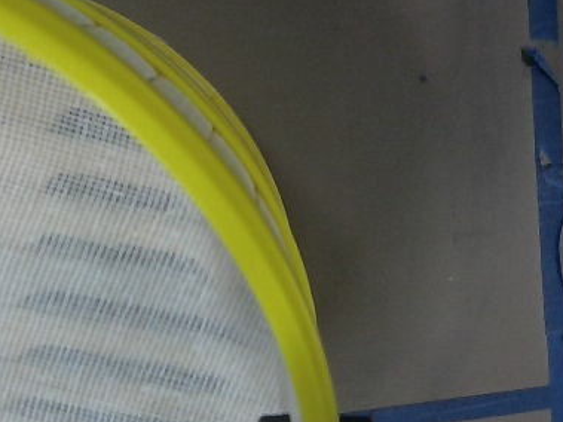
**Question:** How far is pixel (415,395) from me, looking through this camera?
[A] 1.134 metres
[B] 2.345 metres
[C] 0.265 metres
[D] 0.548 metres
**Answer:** [C] 0.265 metres

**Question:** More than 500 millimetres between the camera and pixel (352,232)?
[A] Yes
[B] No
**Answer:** [B] No

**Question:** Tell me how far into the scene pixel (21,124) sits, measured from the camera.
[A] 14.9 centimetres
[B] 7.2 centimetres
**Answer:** [A] 14.9 centimetres

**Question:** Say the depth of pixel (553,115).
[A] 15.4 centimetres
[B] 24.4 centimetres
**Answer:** [B] 24.4 centimetres

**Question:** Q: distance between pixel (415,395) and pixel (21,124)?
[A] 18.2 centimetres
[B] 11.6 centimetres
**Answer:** [A] 18.2 centimetres

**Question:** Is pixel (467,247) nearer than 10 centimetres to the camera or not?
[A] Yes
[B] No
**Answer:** [B] No

